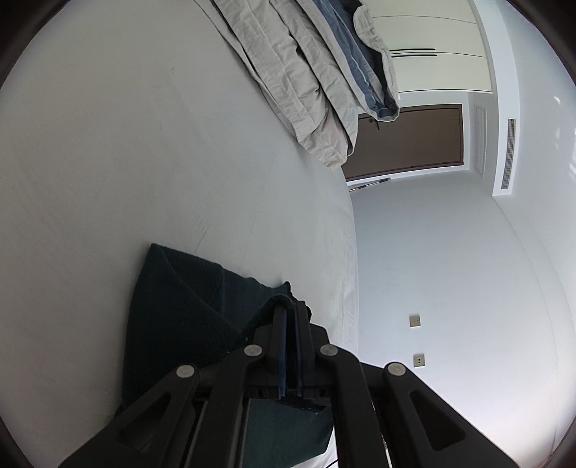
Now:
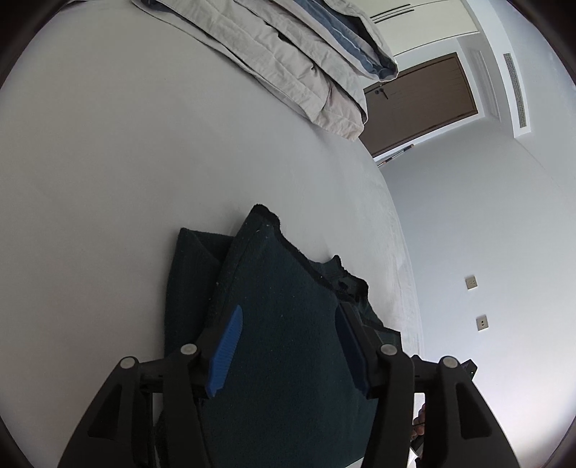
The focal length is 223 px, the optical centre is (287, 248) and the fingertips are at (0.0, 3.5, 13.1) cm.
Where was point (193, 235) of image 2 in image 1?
[161, 252]
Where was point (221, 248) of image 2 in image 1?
[185, 268]
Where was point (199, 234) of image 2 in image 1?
[167, 250]
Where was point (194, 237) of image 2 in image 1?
[162, 253]
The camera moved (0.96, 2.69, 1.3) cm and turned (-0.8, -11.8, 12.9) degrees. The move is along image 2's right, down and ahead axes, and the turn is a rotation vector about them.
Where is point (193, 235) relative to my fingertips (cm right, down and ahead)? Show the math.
Same point in image 1: (161, 252)
Lens distortion: too large to triangulate
Estimated depth: about 15.0 cm
Right of the camera: about -6.7 cm
Down from the camera: about -1.0 cm
From the fingertips = (right, down, depth) - fingertips = (-6.7, -1.0, 15.0) - (0.0, 3.5, 13.1) = (-6.7, -4.5, 1.9) cm
Between the fingers? no
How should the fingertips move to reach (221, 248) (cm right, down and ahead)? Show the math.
Same point in image 1: (185, 268)
Lens distortion: small
Without the rotation = (185, 268) rotated by (0.8, 11.8, -12.9) degrees = (242, 280)
Disparity in y = 280 - 248 = 32 px
Pixels from centre = 280 - 248 = 32 px
Depth = (focal length * move down - pixels from centre * move ahead) / disparity = (223 * 2.69 - 32 * 1.3) / 32 = (599.87 - 41.6) / 32 = 558.27 / 32 = 17.4 cm
Right of the camera: about -5.3 cm
Down from the camera: about 0.0 cm
From the fingertips = (right, down, depth) - fingertips = (-5.3, 0.0, 17.4) - (0.0, 3.5, 13.1) = (-5.3, -3.5, 4.3) cm
Between the fingers? no
